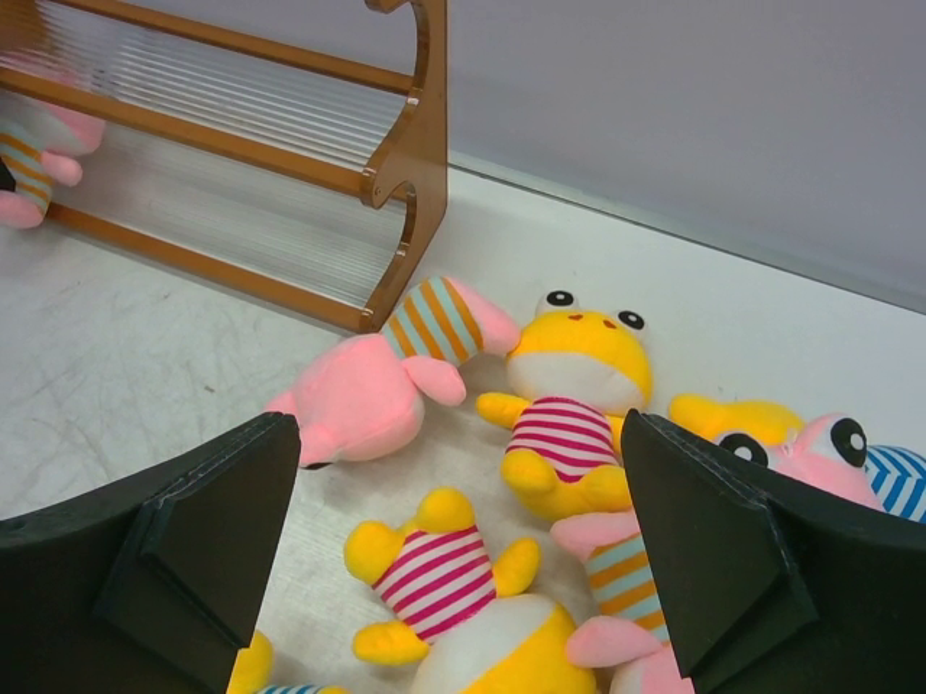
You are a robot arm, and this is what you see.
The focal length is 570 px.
check: width of the pink-striped shirt at (439, 581) < 1.2 inches?
A) Yes
B) No
Answer: B
Quick check: how far is the pink toy at (355, 401) from the pink-striped shirt at (439, 581)?
A) 5.5 inches
B) 8.8 inches
C) 3.4 inches
Answer: A
Tell me the distance between the camera and the pink toy at (355, 401).
A) 6.9 inches
B) 10.7 inches
C) 16.5 inches
Answer: C
